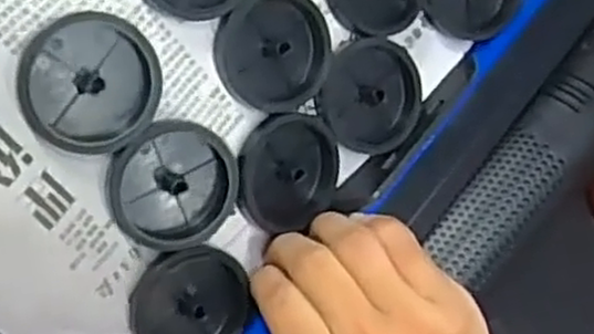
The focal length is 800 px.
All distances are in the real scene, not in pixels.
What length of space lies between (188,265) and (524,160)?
0.517 feet

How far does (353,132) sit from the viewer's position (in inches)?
15.04

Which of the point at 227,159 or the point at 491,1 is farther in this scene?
the point at 491,1

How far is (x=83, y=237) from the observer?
0.32 m

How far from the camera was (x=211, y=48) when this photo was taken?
1.113 ft

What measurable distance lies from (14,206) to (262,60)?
0.12 meters

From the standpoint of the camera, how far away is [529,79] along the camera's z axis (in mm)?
381

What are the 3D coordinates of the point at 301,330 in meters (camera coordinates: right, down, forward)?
(0.002, 0.065, 0.325)

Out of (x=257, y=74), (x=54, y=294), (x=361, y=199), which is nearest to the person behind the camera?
(x=54, y=294)

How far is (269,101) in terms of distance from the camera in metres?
0.35

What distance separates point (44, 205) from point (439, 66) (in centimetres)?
20.4

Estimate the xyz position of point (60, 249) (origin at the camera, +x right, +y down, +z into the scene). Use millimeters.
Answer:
(-92, 32, 314)

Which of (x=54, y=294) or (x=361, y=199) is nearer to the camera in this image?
(x=54, y=294)

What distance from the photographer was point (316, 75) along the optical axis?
0.36 meters

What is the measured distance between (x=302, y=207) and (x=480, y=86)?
10.4 centimetres

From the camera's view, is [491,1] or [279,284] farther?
[491,1]

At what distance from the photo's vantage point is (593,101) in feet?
1.22

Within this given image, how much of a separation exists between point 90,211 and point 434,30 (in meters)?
0.19

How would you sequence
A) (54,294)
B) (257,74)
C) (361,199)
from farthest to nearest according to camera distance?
1. (361,199)
2. (257,74)
3. (54,294)

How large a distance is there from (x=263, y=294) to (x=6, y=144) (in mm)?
119

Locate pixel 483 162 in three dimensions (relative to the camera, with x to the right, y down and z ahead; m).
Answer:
(0.086, -0.002, 0.369)

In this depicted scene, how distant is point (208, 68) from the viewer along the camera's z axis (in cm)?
34.0

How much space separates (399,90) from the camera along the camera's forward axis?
15.22 inches
